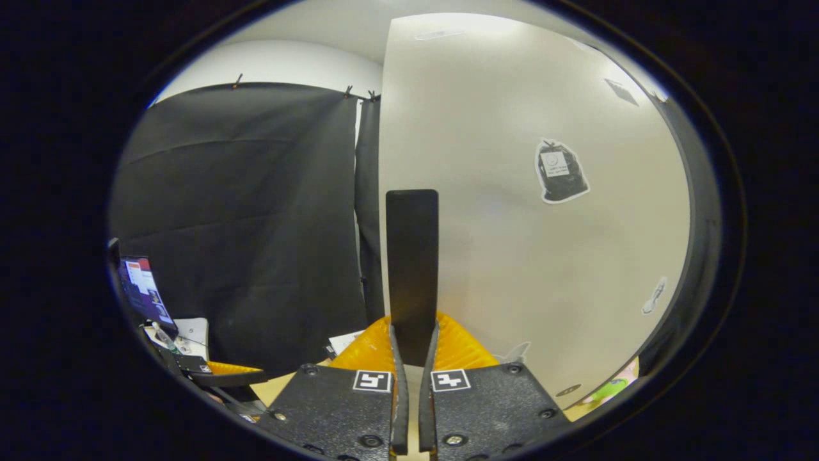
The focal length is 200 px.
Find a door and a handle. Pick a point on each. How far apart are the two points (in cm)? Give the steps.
Door: at (531, 224), depth ≈ 11.6 cm
Handle: at (413, 269), depth ≈ 11.0 cm
Gap across the image ≈ 8.2 cm
Depth gap = 11.6 - 11.0 = 0.6 cm
Straight-line distance = √(gap across the image² + depth gap²) = √(8.2² + 0.6²) = 8.2 cm
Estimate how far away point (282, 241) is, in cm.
42.9
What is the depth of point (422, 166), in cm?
13.8
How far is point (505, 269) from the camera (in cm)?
12.6
